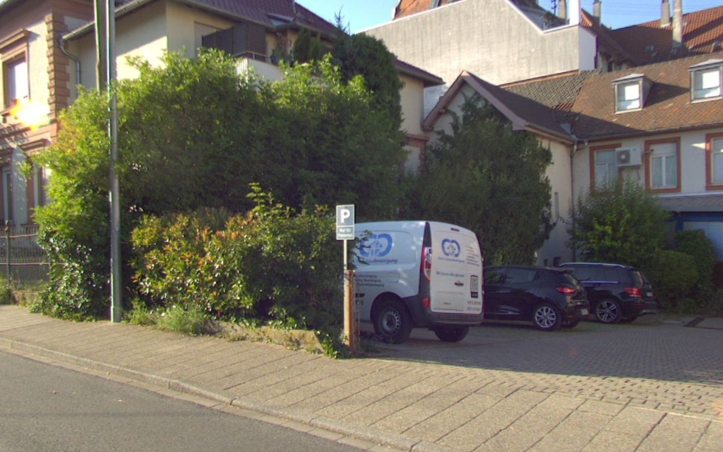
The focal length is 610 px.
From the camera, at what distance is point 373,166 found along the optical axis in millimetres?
12728

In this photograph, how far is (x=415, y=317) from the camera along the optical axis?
28.9 feet

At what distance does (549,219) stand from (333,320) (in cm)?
1859

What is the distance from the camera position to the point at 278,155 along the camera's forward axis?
11.8 meters

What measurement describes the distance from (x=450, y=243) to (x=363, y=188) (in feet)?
13.9

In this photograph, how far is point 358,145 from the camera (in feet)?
39.9

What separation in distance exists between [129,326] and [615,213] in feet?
56.6

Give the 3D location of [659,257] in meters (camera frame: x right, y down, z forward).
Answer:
(9.87, 1.01, 21.13)

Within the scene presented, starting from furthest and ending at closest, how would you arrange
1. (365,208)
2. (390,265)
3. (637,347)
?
1. (365,208)
2. (637,347)
3. (390,265)

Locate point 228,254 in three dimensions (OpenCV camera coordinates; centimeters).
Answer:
(-183, 38, 824)

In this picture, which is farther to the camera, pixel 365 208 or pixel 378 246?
pixel 365 208

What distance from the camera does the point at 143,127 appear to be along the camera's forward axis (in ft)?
33.2

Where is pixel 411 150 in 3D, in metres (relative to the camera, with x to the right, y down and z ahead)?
(1.07, -1.61, 13.59)

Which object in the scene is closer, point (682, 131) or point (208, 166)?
point (208, 166)

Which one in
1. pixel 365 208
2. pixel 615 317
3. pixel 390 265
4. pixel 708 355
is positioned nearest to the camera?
pixel 390 265

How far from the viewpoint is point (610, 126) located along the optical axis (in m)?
26.8

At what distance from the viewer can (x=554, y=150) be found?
85.6 feet

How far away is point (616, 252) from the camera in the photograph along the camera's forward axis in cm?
2168

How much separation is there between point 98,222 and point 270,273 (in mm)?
3548

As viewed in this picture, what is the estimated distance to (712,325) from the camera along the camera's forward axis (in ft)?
61.9

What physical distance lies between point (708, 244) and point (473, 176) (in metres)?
8.38

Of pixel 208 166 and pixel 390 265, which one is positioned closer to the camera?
pixel 390 265

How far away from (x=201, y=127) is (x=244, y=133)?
0.79m
